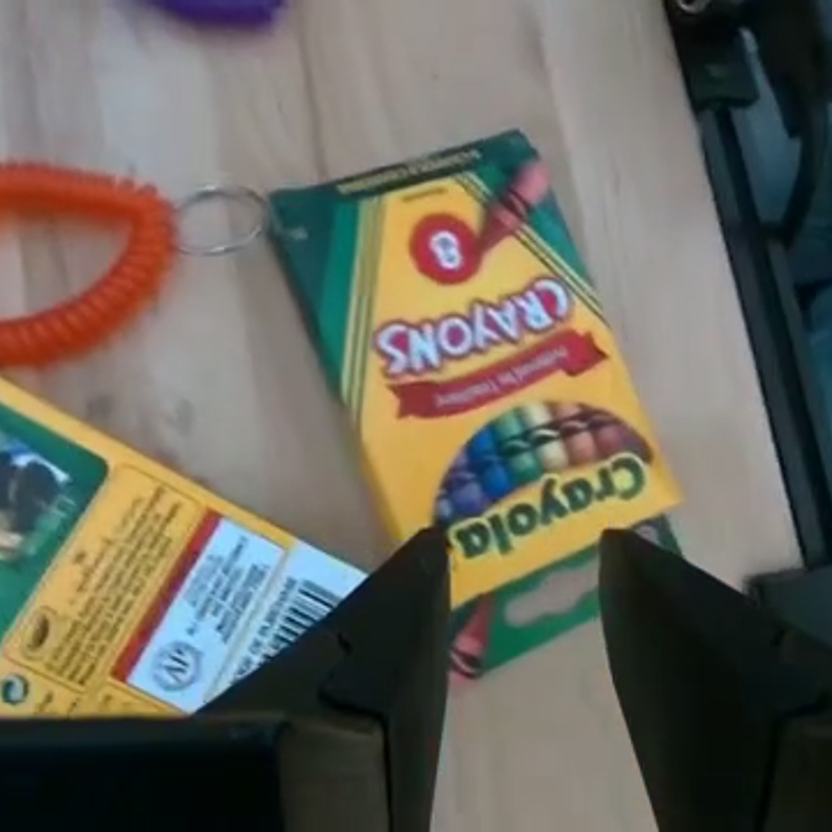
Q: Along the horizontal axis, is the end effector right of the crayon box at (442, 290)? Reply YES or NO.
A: YES
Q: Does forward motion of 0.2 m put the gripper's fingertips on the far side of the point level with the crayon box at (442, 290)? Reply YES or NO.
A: YES
